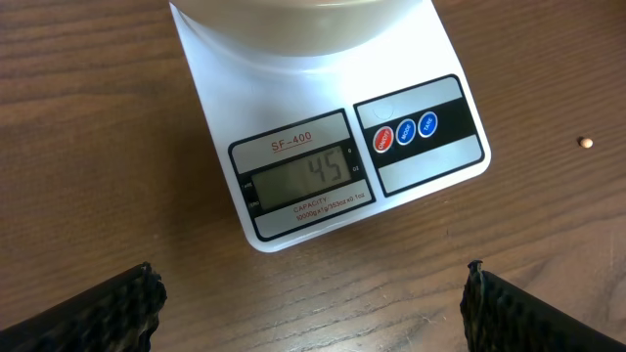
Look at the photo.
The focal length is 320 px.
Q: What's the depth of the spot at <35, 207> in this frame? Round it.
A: 17 cm
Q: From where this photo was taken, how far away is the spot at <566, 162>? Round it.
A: 21 cm
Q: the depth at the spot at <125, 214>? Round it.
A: 18 cm
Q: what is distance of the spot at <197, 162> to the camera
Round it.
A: 19 cm
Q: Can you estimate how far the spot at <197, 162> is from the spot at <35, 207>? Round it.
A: 9 cm
